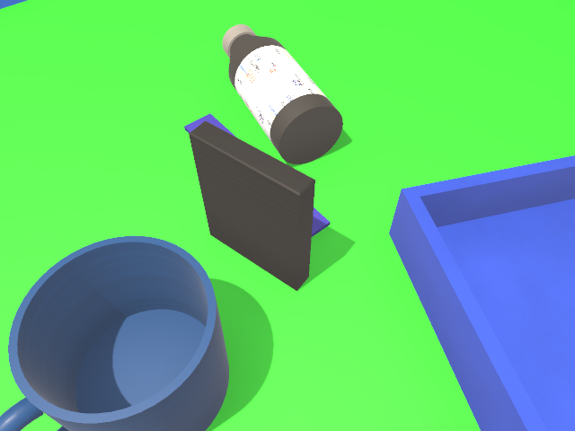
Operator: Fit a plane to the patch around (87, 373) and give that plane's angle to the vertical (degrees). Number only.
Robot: 90
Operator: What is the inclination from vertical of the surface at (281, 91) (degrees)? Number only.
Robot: 67
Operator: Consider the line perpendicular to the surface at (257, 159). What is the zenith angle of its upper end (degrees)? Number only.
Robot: 0
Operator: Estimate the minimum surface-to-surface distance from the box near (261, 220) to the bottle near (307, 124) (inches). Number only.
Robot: 2.4
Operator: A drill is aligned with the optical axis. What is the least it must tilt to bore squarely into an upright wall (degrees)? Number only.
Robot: 52
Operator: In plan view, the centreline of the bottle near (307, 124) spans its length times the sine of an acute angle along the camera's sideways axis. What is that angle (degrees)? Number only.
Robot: 26
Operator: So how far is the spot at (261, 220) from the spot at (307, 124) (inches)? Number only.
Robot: 3.9
